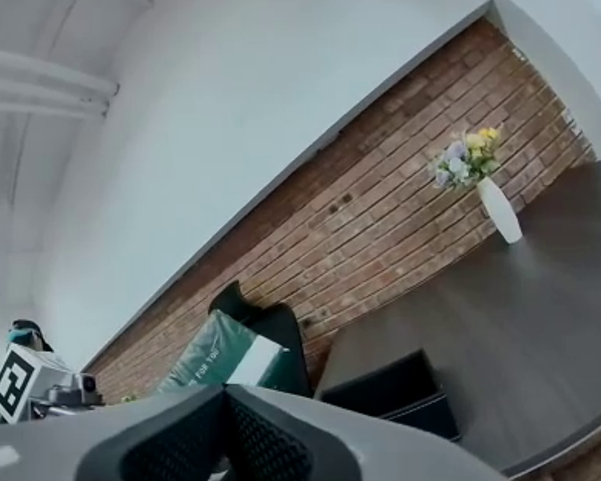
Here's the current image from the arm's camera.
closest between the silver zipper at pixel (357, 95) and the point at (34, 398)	Silver zipper not visible
